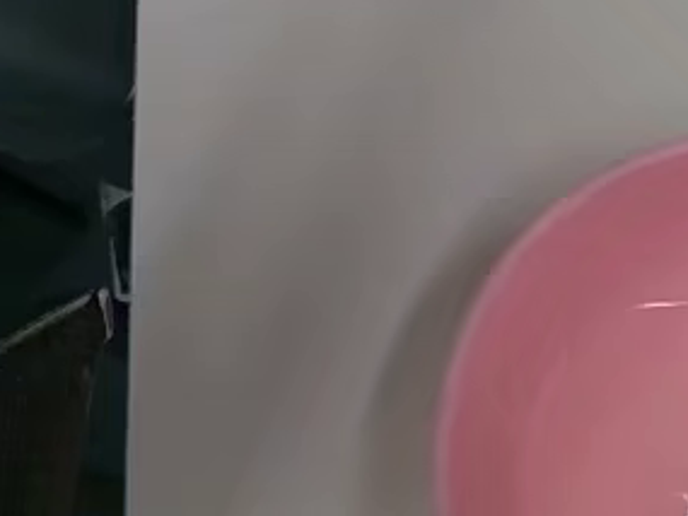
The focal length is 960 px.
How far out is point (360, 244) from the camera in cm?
23.2

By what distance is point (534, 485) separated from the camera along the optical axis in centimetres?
20.8

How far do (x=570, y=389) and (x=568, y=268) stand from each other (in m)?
0.029

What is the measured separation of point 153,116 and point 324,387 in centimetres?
8.1

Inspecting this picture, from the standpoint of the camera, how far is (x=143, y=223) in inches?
9.22

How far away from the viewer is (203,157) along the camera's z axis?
0.239 metres

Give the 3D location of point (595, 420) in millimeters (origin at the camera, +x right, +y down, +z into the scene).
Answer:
(57, 37, 213)

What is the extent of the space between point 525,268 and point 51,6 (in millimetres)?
285

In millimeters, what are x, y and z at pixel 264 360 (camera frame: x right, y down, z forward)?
(-18, 24, 226)

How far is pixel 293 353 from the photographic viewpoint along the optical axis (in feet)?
0.741

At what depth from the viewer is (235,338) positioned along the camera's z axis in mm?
228

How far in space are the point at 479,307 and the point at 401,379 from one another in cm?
4.2

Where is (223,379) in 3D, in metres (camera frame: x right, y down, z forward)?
(-0.028, 0.028, 0.225)

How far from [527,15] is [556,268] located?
0.081 meters

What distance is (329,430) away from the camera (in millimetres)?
220

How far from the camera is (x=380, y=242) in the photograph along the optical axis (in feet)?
0.759

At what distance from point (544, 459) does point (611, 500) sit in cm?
1.8

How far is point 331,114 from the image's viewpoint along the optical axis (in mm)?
241
